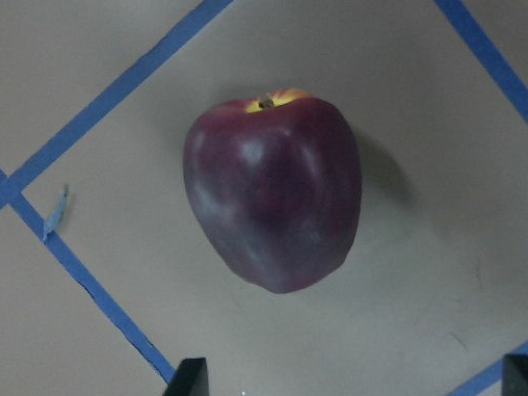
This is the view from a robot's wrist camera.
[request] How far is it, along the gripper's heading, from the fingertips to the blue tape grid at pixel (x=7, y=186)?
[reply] 10.0 cm
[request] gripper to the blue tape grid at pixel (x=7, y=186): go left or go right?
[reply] Left
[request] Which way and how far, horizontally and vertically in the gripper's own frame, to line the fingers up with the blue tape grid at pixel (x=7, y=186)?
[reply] 17.6 cm to the left / 5.0 cm up
